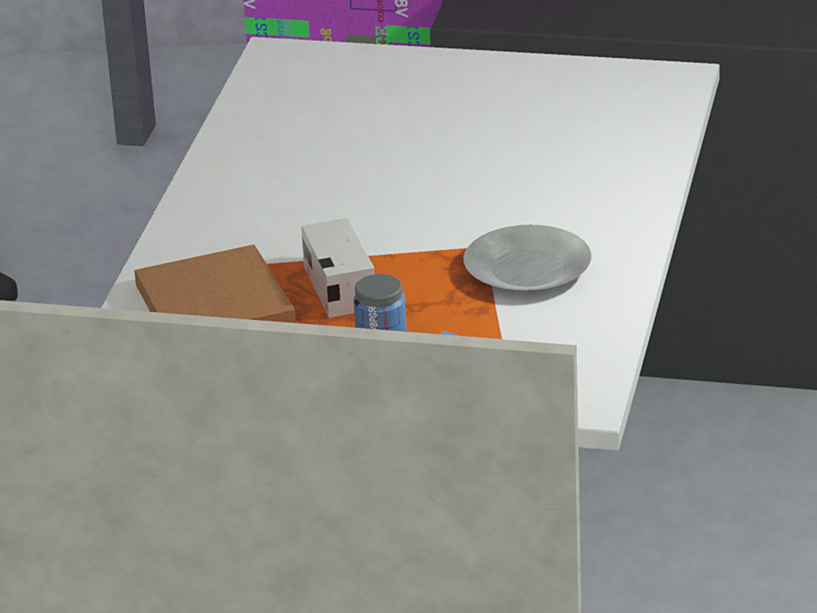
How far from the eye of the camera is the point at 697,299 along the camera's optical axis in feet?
18.06

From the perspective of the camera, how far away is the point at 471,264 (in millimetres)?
4160

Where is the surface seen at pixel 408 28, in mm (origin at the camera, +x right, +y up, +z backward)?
(-1, 500, -5553)

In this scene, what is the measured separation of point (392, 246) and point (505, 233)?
6.20 inches

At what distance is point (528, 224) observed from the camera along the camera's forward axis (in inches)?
166.81

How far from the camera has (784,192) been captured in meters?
5.35

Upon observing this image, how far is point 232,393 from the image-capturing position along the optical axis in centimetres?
347.2

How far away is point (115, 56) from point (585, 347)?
2542 mm

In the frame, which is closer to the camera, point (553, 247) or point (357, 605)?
point (357, 605)

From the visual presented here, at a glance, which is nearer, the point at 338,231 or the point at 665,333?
the point at 338,231

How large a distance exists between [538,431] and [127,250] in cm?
277.6

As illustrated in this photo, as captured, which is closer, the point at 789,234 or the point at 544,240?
the point at 544,240

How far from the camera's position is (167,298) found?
4.11 metres

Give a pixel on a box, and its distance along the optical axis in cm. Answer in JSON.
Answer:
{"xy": [334, 263], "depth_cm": 408.4}

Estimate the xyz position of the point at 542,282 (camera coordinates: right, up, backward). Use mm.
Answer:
(179, 32, -4139)

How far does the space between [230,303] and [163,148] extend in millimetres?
2386

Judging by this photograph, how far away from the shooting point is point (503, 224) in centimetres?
428.4

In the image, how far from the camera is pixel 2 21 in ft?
22.29
